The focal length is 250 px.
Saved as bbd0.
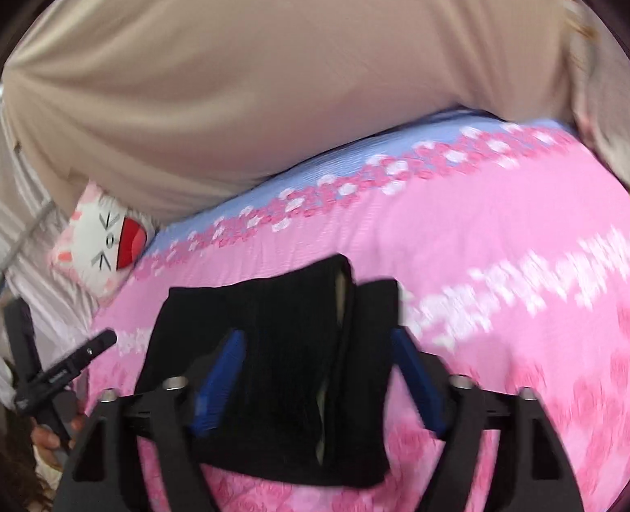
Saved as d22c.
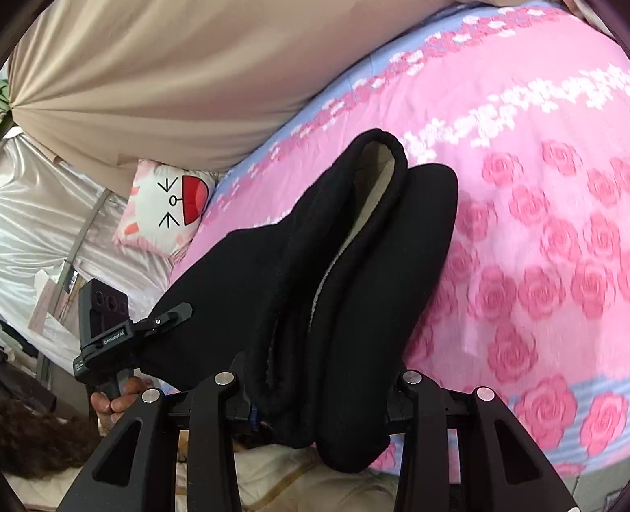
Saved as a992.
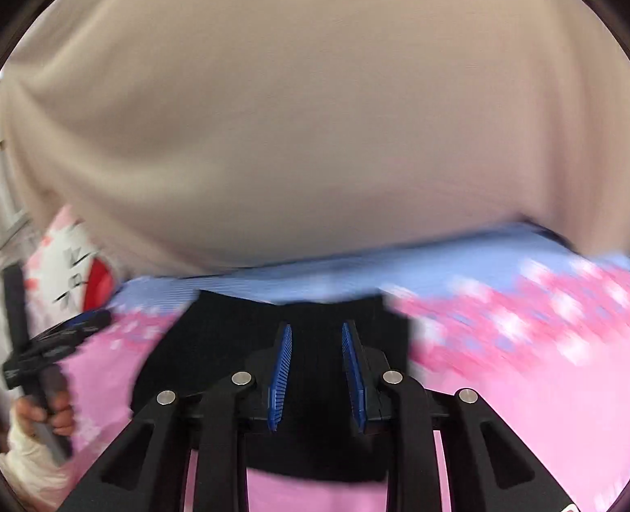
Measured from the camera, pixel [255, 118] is 18.3 cm away.
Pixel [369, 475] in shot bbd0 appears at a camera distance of 12.1 cm.
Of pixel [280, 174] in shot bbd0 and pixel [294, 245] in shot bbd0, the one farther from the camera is pixel [280, 174] in shot bbd0.
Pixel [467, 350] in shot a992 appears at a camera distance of 21.0 cm.
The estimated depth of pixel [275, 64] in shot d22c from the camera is 42.4 cm.
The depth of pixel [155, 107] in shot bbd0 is 36.3 cm.
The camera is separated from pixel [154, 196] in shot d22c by 77.7 cm.
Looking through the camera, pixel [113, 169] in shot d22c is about 75.7 cm away.
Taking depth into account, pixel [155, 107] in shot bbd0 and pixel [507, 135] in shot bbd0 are 66.7 cm apart.
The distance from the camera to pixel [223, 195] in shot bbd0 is 62.0 cm.
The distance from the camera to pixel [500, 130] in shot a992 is 16.0 cm.
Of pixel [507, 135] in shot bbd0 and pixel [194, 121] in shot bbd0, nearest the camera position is pixel [507, 135] in shot bbd0.
